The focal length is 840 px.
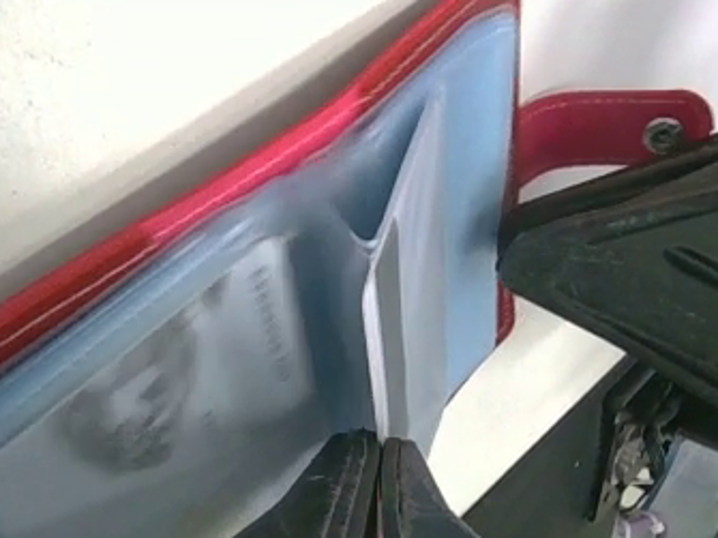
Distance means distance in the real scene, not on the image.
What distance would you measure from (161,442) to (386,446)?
1.39 inches

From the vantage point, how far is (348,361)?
6.44 inches

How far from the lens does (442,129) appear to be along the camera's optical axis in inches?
6.55

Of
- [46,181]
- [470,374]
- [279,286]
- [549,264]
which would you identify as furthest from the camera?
[470,374]

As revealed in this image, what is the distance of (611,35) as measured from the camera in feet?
0.768

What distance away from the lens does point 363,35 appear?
0.153 meters

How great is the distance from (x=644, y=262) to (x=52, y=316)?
120 millimetres

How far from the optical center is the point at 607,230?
0.579 ft

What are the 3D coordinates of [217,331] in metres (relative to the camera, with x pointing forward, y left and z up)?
(0.134, 0.022, -0.010)

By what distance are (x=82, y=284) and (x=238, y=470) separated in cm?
5.2

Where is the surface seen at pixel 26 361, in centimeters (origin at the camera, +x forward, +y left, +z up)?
(10.9, 4.3, -1.2)

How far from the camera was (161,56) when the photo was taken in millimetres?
121

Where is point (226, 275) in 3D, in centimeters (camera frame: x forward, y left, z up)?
(13.1, 2.0, -0.1)

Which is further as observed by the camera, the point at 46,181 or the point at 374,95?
the point at 374,95

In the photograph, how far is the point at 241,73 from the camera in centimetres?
13.3

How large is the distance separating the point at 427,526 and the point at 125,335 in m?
0.051

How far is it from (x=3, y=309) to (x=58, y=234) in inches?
0.50

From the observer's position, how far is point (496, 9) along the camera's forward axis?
176mm

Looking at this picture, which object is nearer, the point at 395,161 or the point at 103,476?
the point at 103,476

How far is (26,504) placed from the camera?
113mm

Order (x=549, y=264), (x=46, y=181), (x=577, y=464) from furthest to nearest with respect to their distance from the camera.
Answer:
(x=577, y=464) → (x=549, y=264) → (x=46, y=181)

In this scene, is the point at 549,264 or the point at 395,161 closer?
the point at 395,161

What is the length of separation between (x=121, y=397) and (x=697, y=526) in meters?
0.648
